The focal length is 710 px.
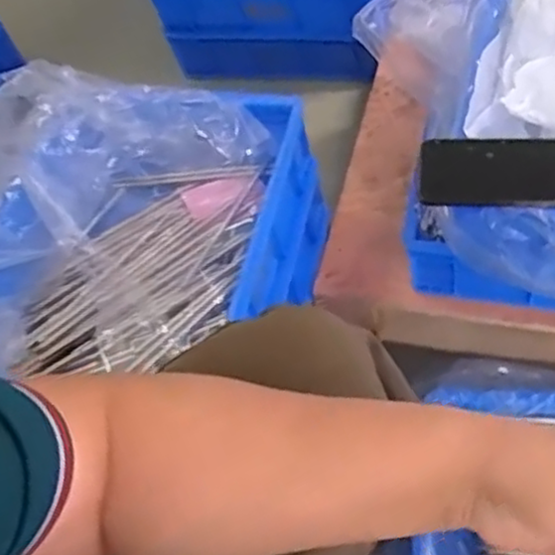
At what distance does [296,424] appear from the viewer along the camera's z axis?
36.7 cm

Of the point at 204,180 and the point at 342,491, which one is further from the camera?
the point at 204,180

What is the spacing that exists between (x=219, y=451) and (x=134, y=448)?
0.043m

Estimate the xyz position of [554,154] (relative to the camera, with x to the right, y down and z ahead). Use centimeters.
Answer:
(25.2, -11.2, 60.8)

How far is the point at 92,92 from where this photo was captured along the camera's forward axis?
2.787 feet

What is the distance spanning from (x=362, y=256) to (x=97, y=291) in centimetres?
31.6

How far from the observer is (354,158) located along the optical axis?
3.280ft

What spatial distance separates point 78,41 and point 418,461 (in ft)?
4.357

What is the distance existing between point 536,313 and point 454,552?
285 millimetres

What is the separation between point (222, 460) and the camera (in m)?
0.372

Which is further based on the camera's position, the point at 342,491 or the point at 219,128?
the point at 219,128

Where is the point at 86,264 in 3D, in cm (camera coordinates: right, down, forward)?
(-20.7, -1.8, 83.8)

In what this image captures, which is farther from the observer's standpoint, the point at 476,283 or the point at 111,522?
the point at 476,283

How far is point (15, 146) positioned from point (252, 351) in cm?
53.4

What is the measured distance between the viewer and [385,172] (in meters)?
0.979

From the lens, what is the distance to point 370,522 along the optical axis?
0.356m

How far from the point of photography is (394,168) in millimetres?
997

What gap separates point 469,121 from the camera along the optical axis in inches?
25.30

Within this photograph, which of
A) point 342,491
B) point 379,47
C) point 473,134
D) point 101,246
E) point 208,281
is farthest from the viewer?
point 379,47

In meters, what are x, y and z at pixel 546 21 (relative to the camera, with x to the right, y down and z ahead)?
(0.266, -0.254, 0.650)

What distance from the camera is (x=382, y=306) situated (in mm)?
908

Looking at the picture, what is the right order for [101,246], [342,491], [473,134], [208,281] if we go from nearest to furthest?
1. [342,491]
2. [473,134]
3. [208,281]
4. [101,246]

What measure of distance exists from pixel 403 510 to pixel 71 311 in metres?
0.573
